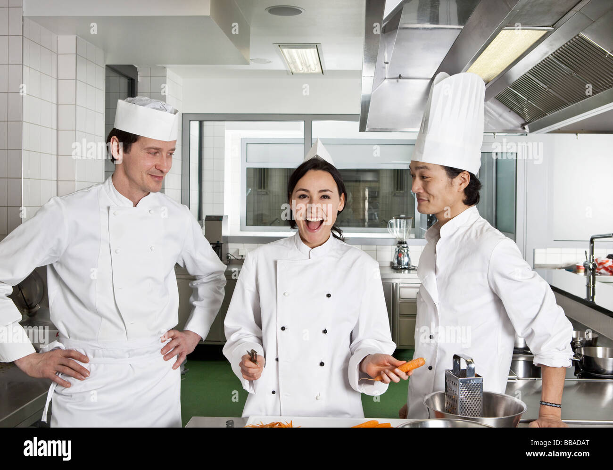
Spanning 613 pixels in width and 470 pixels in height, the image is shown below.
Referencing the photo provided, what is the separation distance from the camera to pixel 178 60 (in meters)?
3.72

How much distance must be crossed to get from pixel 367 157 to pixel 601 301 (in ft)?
10.0

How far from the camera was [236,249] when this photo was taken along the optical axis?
16.5 feet

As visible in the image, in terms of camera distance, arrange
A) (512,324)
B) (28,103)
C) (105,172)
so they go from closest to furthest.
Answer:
(512,324), (28,103), (105,172)

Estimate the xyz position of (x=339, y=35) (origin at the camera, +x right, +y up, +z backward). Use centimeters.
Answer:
(25, 151, -374)

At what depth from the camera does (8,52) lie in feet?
9.23

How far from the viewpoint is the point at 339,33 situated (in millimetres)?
3699

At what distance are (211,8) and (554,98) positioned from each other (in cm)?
197

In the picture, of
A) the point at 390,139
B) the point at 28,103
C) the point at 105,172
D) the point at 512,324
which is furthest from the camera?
the point at 390,139

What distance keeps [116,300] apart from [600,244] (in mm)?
4512

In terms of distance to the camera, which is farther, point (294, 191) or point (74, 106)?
point (74, 106)

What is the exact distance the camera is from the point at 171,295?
1.66 metres

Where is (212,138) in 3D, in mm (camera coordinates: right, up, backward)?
(-995, 1023, -5246)

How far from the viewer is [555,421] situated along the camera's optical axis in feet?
3.91

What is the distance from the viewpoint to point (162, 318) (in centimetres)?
160

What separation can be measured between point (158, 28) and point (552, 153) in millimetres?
3484

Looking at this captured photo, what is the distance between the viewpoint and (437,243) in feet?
4.94

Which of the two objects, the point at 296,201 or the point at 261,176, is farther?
the point at 261,176

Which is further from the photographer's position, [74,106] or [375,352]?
[74,106]

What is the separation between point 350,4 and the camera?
3207 mm

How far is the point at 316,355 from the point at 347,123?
409 centimetres

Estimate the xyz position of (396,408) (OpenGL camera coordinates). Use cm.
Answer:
(64, -124, -351)

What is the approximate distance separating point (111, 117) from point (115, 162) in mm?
3050
